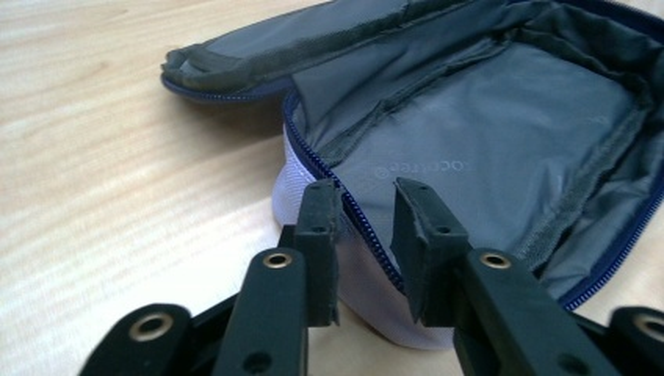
1. Need depth of the open pouch seen at column 484, row 149 from the camera. A rough figure will do. Spell it out.
one hundred sixty-six millimetres
2. Need depth of the point at column 423, row 224 from the camera. A rough figure will do. Spell it out.
seventy-six millimetres
3. Need depth of the point at column 393, row 303 from the camera. A rough figure will do. Spell it out.
ninety-two millimetres
4. Need depth of the point at column 552, row 206 from the camera. A rough figure will do. Spell it out.
one hundred forty millimetres
5. Need depth of the point at column 223, row 119 from the camera. A rough figure will do. Spell it out.
one hundred seventy-nine millimetres
6. Need depth of the point at column 448, row 232 from the camera. A rough figure will do. Spell it out.
seventy-two millimetres
7. How far is the point at column 38, row 227 from me, looking through this camera? A rough figure will do. Spell it out.
one hundred thirty-six millimetres
8. Depth to the point at column 403, row 22, please. A rough figure will do. Spell it out.
one hundred sixty-nine millimetres
